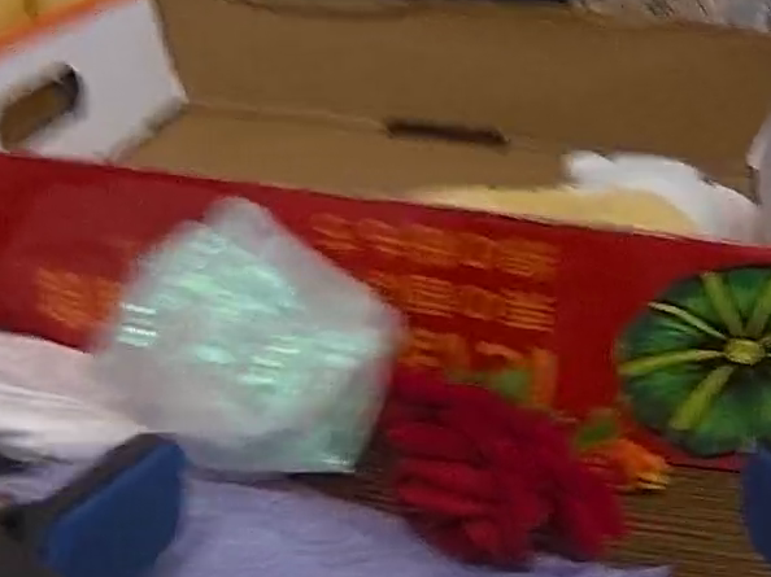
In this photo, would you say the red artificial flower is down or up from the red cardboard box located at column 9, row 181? down
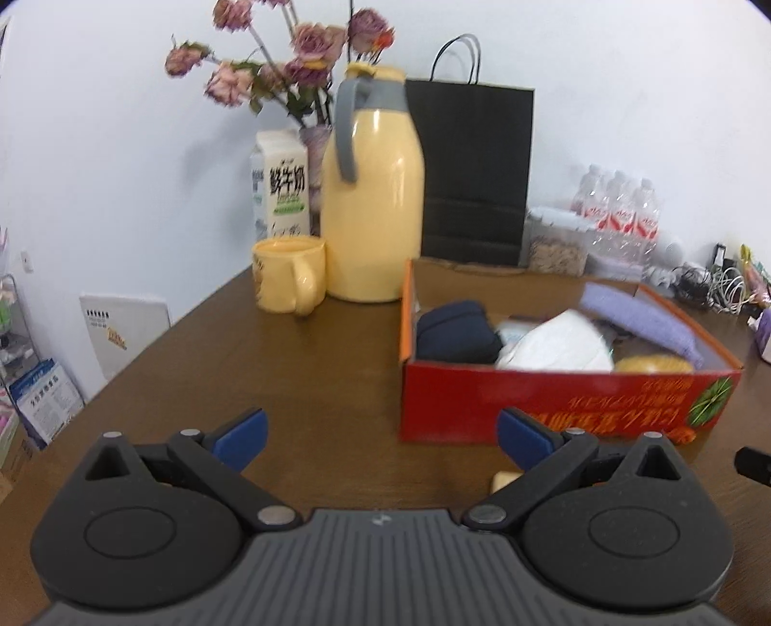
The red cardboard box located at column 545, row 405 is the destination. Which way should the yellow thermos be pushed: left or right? right
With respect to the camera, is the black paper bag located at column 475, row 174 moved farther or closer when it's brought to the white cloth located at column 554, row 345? closer
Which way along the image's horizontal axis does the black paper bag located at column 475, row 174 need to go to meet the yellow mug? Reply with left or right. left
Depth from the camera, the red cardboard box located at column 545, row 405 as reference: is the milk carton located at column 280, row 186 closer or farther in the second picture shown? farther
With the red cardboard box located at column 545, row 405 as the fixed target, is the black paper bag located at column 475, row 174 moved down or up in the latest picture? down
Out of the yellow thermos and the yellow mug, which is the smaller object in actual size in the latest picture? the yellow mug
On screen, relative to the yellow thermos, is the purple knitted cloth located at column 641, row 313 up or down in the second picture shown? down
